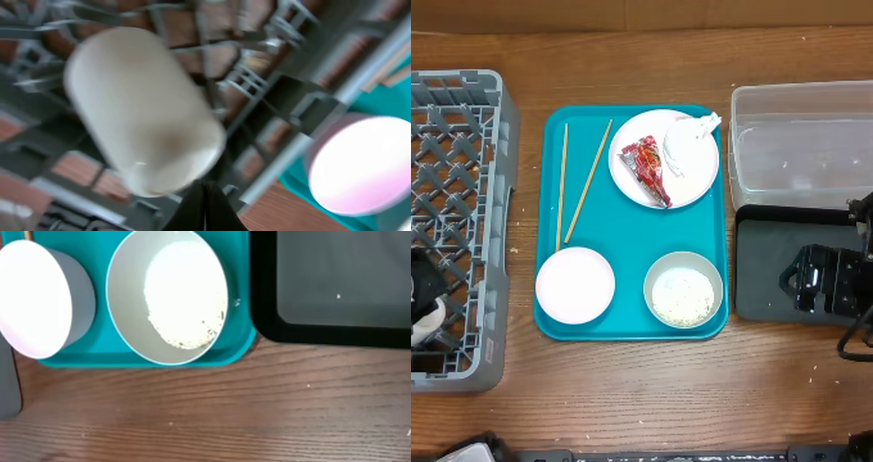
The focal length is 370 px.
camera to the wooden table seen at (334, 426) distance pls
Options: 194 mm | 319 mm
319 mm
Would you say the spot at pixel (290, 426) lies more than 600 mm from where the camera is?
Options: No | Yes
No
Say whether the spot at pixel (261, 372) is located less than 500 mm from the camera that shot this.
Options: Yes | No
Yes
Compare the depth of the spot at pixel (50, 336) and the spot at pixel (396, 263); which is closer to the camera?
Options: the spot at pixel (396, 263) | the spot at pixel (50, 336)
the spot at pixel (396, 263)
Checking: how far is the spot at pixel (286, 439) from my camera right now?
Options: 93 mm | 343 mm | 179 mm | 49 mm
343 mm
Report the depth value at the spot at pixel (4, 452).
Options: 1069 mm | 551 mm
551 mm
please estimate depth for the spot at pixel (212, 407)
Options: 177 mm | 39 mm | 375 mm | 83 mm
375 mm
